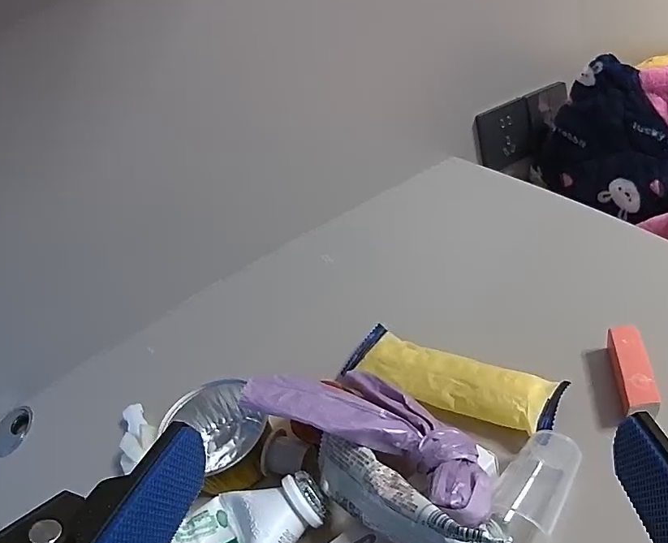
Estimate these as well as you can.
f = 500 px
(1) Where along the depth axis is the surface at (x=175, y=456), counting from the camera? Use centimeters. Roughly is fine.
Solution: About 10 cm.
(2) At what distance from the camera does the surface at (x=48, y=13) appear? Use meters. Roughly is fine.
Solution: The surface at (x=48, y=13) sits about 0.33 m away.
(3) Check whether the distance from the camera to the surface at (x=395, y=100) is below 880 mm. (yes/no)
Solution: Yes.
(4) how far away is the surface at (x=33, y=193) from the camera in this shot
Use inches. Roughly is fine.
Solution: That's 15 in.
